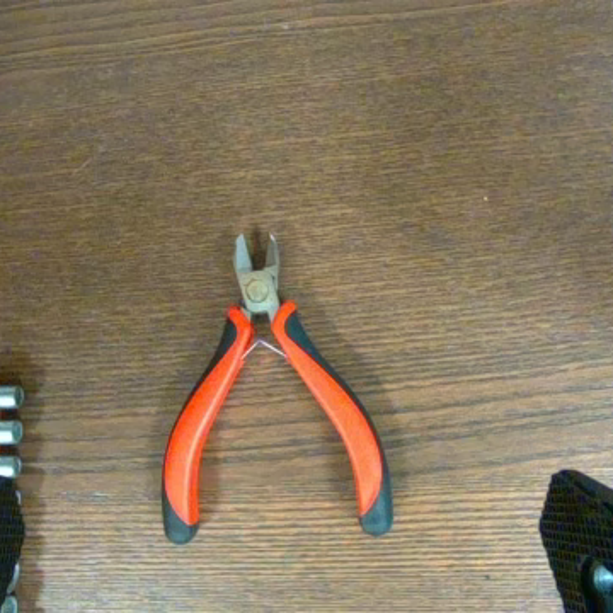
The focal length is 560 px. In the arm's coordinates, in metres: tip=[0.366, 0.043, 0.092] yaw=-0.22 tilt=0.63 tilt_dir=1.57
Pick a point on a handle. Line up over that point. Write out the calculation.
Handle: at (336, 397)
Spot straight below the gripper: (328, 451)
Gap right in the picture ≈ 0.003 m
Gap up in the picture ≈ 0.018 m
Picture right, in the arm's axes = (cos(yaw), sin(yaw)) = (cos(-0.22), sin(-0.22)) = (0.976, -0.218)
Picture up, in the arm's axes = (-sin(yaw), cos(yaw)) = (0.218, 0.976)
Move = gap right × picture right + gap up × picture up = 0.003 × (0.976, -0.218) + 0.018 × (0.218, 0.976) = (0.007, 0.017) m
Target = tip + move = (0.366, 0.043) + (0.007, 0.017) = (0.373, 0.060) m
Length of the move = √(0.007² + 0.017²) = 0.018 m
Lined up before the move (within 0.02 m)? 0.018 < 0.02, so yes
